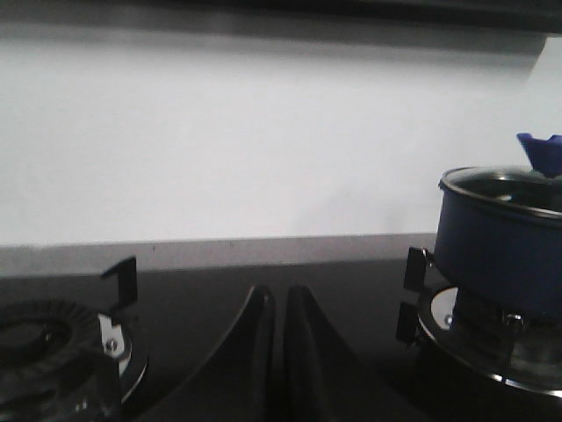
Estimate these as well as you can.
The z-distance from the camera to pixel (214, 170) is 58 cm.
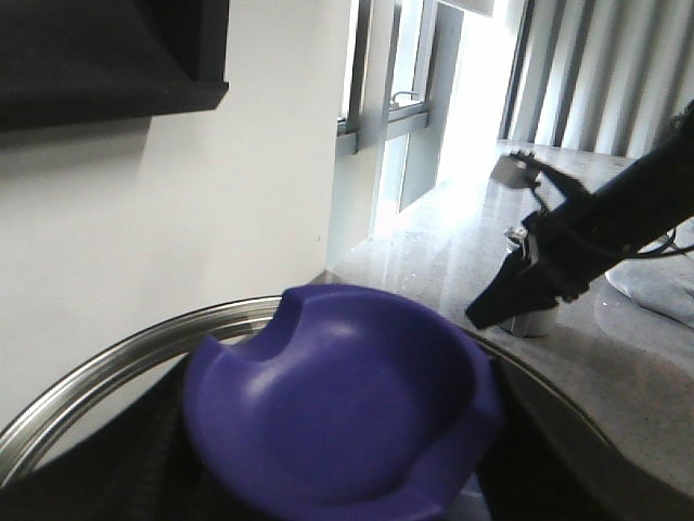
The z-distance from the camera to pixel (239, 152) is 58 cm.
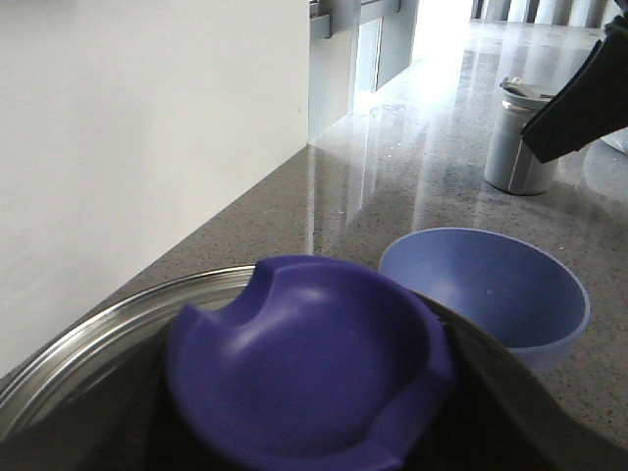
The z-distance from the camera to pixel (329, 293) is 11 cm.
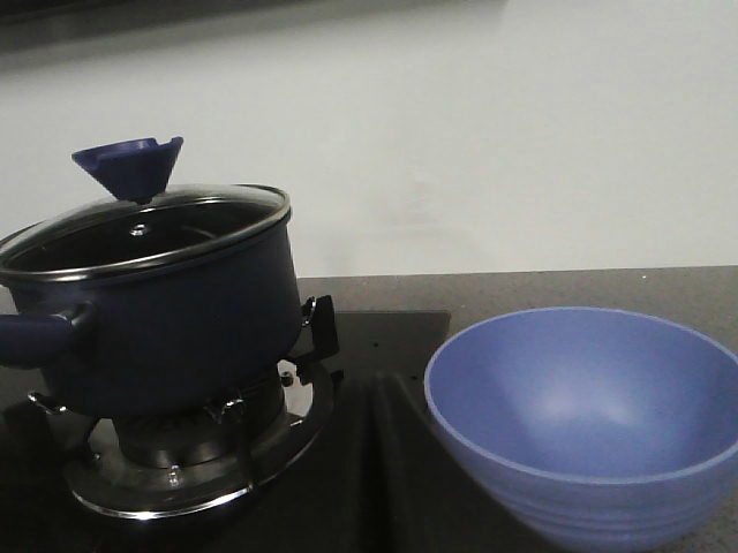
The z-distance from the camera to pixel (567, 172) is 55 cm.
